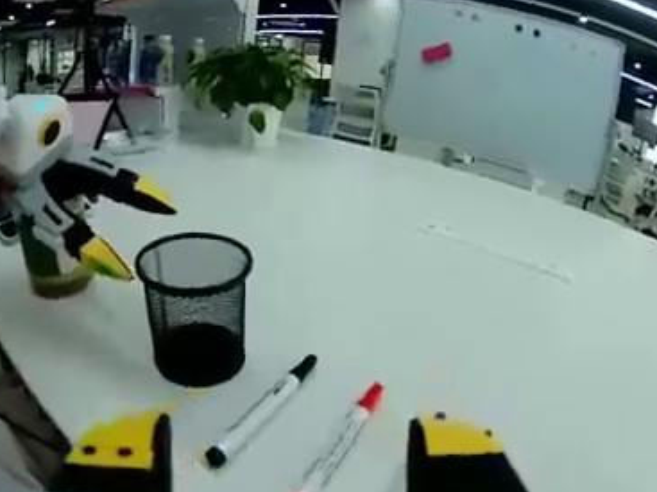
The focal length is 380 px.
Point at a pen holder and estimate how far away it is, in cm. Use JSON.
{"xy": [194, 308], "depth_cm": 24.3}
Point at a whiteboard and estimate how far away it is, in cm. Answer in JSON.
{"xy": [502, 93], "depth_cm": 114.7}
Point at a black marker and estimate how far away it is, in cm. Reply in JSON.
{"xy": [260, 408], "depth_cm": 25.2}
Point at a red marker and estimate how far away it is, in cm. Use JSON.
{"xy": [335, 448], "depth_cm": 22.3}
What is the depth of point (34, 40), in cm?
409.0
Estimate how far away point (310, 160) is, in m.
0.996
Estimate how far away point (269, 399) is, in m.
0.260
